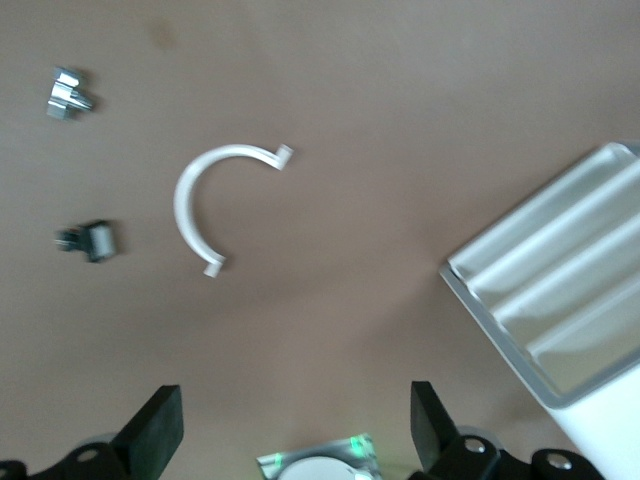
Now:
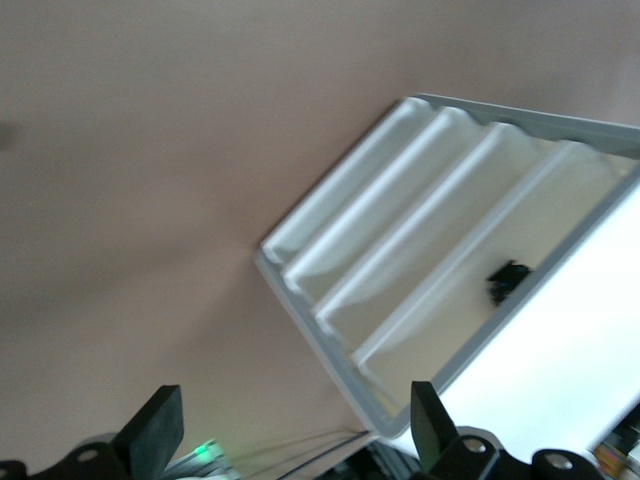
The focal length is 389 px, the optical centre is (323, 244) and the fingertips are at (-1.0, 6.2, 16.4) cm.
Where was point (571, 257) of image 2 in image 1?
out of view
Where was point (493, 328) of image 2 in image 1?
out of view
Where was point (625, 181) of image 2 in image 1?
out of view
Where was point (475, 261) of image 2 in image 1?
out of view
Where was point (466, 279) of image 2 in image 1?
out of view
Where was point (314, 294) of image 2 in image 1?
[487, 304]
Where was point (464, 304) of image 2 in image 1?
out of view
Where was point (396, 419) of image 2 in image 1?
[563, 395]
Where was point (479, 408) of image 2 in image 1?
out of view
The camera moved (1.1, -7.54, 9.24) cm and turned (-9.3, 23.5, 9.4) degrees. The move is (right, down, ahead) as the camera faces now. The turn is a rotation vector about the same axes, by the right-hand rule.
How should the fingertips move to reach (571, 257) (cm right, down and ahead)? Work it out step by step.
Match in image 1: out of view, so can't triangulate
Depth ≈ 24.6 cm
Right of the camera ≈ 15.9 cm
Down from the camera ≈ 0.8 cm
Offset = (right, down, depth) − fingertips = (15.9, 0.8, 24.6) − (-1.0, 6.2, 16.4) = (16.9, -5.4, 8.2) cm
If I closed now, would that point be between the fingertips? no
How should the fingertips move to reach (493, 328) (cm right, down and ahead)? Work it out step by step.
Match in image 1: out of view, so can't triangulate
Depth ≈ 24.9 cm
Right of the camera = (x − centre x) × depth / focal length = (493 − 323) × 24.9 / 389 = 10.9 cm
Down from the camera = (y − centre y) × depth / focal length = (328 − 244) × 24.9 / 389 = 5.4 cm
Offset = (right, down, depth) − fingertips = (10.9, 5.4, 24.9) − (-1.0, 6.2, 16.4) = (11.9, -0.8, 8.5) cm
If I closed now, would that point be between the fingertips? no
